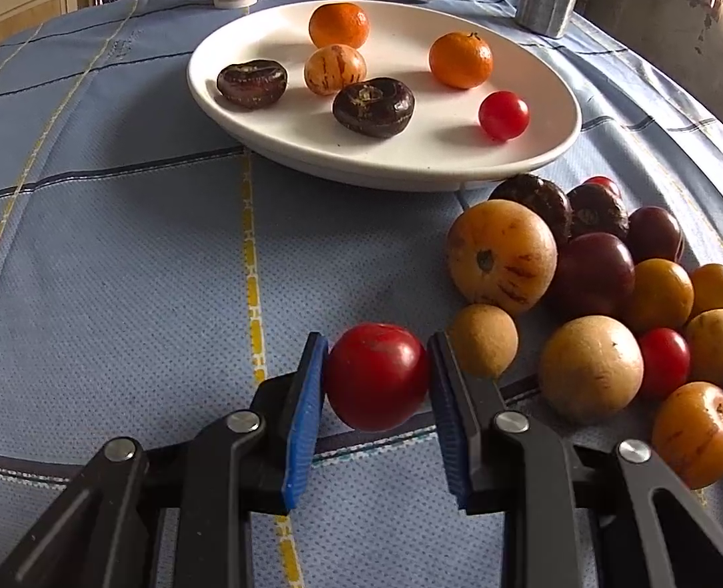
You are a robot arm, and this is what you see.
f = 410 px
Need to know the nearer one: the point at (481,280) or the point at (635,1). Answer: the point at (481,280)
Need to know the nearer one: the point at (357,167) or the point at (458,442). Answer: the point at (458,442)
Need to know the nearer one: the point at (571,300) or the point at (654,55). Answer: the point at (571,300)
